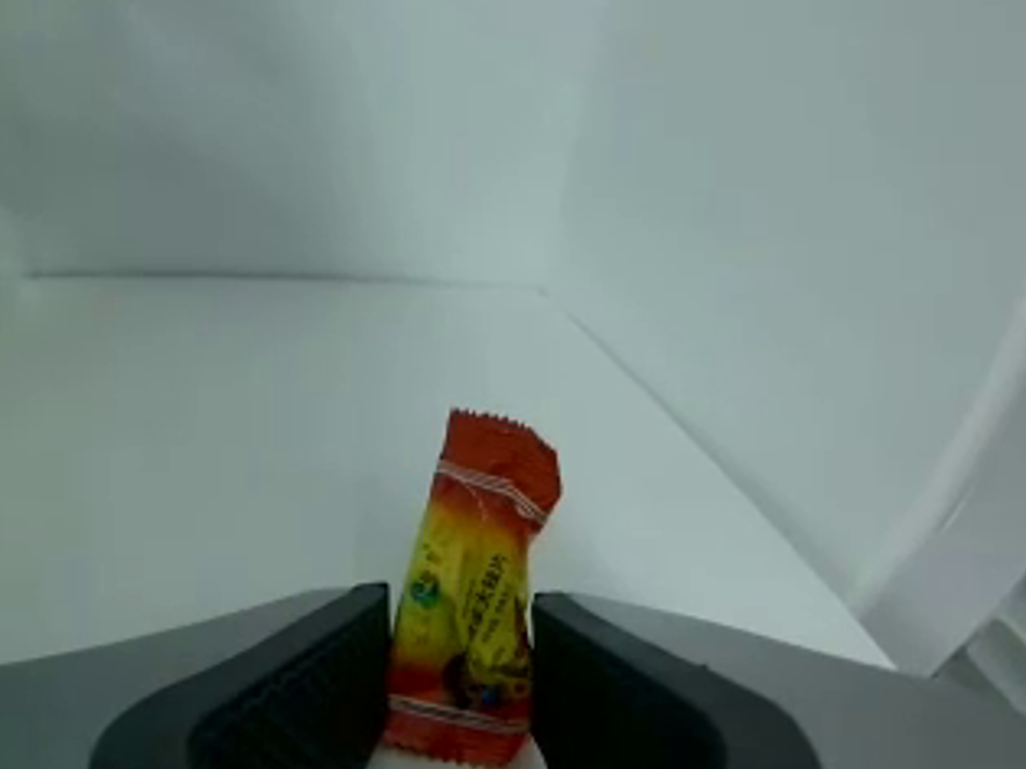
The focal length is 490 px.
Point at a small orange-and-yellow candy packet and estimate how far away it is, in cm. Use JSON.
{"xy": [473, 620], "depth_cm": 10.3}
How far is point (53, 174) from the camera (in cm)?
24.4
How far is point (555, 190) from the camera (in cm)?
33.9
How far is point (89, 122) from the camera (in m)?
0.24
